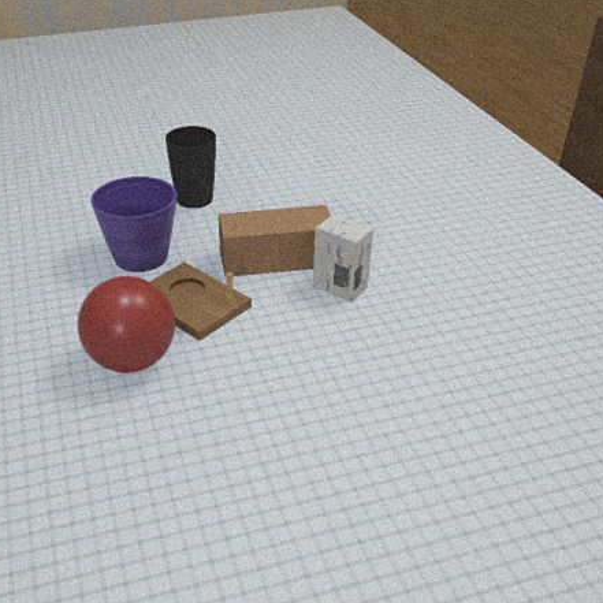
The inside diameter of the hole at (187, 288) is 0.028 m.
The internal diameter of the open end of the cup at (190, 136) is 0.044 m.
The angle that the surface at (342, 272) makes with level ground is 90°.
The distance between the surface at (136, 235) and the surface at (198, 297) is 0.071 m.
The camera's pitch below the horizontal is 37°.
